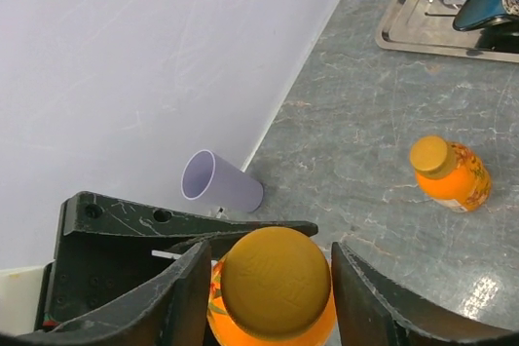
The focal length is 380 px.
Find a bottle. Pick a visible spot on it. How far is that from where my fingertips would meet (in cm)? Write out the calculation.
Where the fingertips would meet: pixel (271, 250), depth ≈ 14.9 cm
Bottle: pixel (450, 173), depth ≈ 38.1 cm
Ahead = object depth − fingertip depth = 38.1 − 14.9 = 23.2 cm
Right of the fingertips ≈ 17.6 cm
Down from the fingertips ≈ -4.5 cm
Straight-line distance = √(ahead² + right² + down²) = √(23.2² + 17.6² + (-4.5)²) = 29.5 cm
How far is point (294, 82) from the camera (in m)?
0.731
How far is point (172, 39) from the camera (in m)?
0.640
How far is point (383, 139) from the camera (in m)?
0.558
